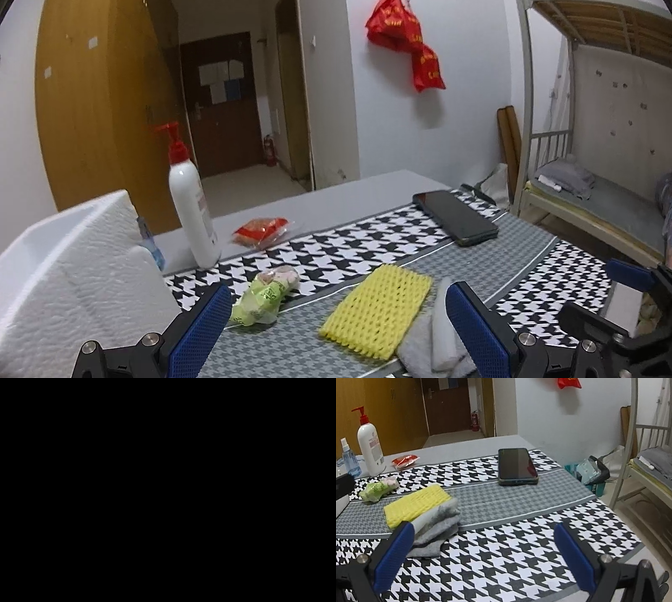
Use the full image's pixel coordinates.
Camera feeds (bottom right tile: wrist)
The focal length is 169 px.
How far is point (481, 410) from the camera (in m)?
3.09
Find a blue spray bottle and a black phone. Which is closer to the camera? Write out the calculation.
Blue spray bottle: at (349, 457), depth ≈ 39.4 cm
Black phone: at (517, 465), depth ≈ 35.1 cm
Comparison: 35.1 < 39.4
Closer to the camera: black phone
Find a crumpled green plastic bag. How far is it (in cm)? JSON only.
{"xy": [376, 490], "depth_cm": 28.8}
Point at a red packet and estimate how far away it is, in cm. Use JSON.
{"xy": [405, 460], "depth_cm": 41.7}
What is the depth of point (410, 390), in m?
2.41
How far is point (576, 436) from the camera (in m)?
1.44
